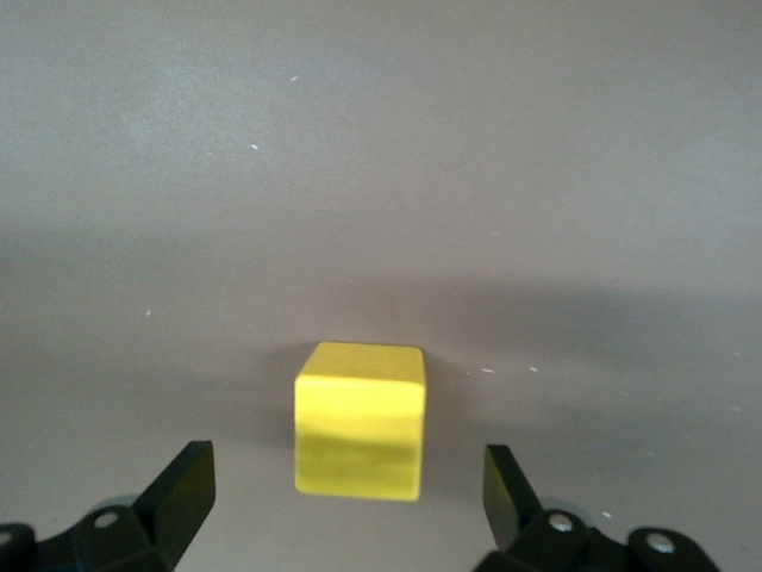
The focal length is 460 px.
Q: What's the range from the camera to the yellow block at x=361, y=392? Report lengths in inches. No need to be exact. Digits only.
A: 7
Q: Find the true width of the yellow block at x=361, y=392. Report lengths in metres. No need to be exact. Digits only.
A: 0.05
